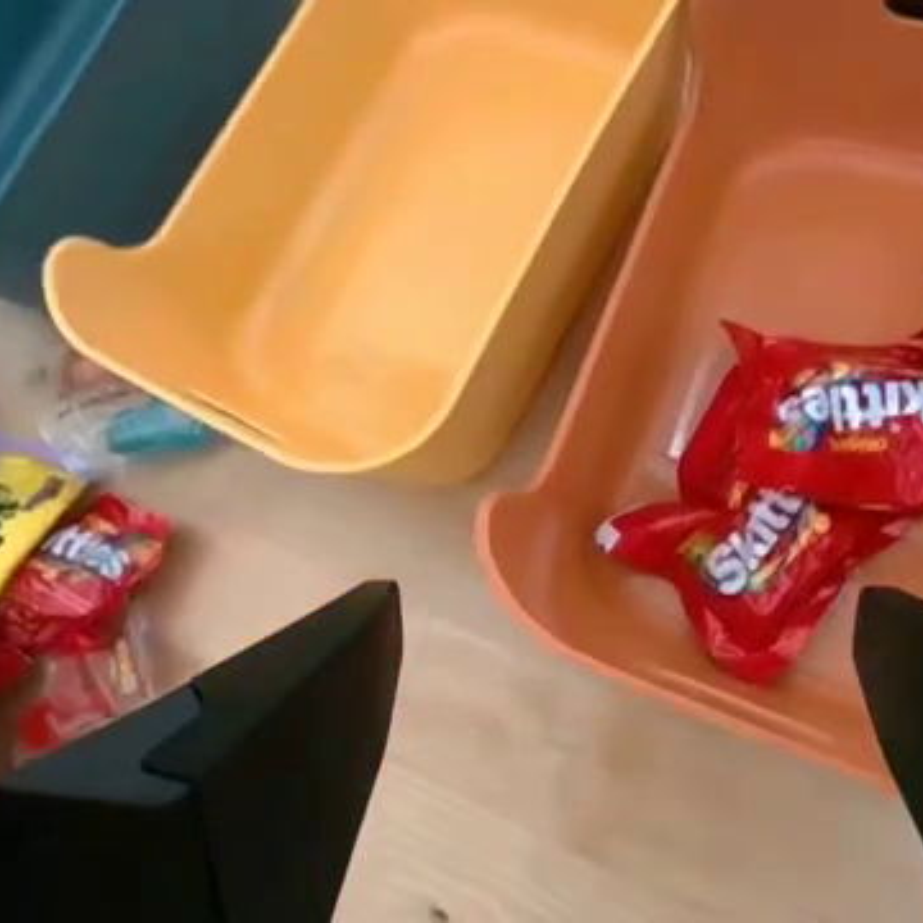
Measured from the fingertips, the yellow bin at <414, 244> is 237 mm away.
